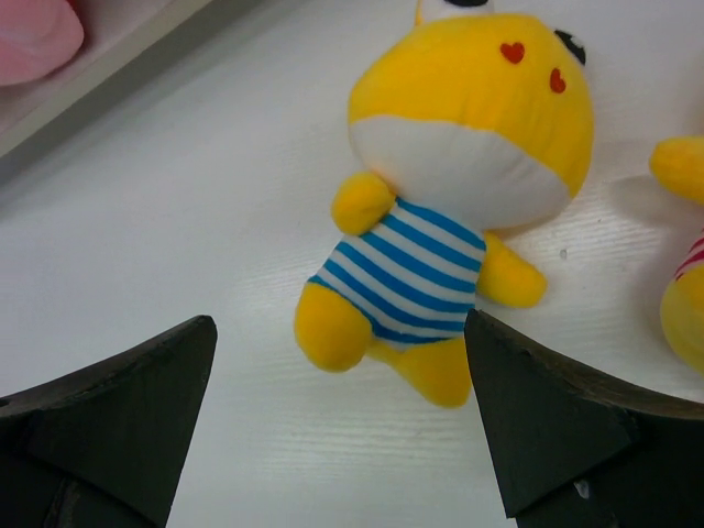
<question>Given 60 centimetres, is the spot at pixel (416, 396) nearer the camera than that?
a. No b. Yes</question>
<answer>b</answer>
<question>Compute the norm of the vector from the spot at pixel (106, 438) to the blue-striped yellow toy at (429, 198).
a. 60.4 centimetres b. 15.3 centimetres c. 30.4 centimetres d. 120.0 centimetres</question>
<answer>b</answer>
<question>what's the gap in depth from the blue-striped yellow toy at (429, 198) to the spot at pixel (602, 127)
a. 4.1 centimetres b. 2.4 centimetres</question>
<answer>a</answer>
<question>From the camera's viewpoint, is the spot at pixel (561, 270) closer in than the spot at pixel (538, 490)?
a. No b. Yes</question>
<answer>a</answer>
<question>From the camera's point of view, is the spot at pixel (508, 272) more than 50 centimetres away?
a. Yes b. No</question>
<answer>b</answer>
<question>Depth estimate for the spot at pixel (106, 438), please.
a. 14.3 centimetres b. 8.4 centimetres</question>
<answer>b</answer>
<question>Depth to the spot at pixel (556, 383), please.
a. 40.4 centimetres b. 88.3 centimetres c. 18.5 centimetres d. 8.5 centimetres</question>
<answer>d</answer>
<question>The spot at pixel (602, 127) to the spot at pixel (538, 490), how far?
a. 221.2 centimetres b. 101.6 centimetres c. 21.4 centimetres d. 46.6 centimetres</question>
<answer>c</answer>
